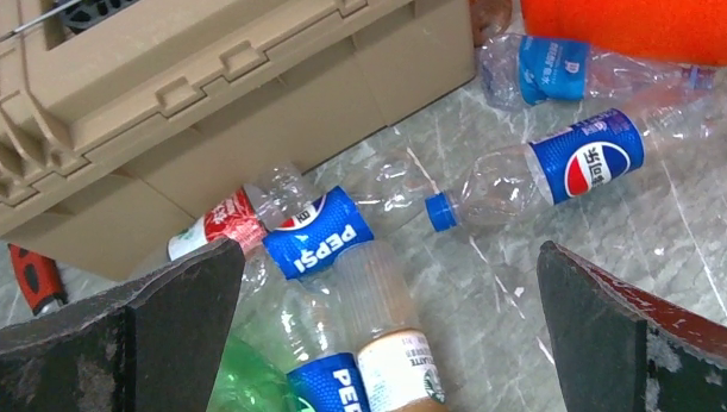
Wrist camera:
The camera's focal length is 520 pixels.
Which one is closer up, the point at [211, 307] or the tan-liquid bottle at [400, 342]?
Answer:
point at [211, 307]
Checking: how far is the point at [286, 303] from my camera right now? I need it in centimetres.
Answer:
40.1
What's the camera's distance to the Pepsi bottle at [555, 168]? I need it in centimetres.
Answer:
37.6
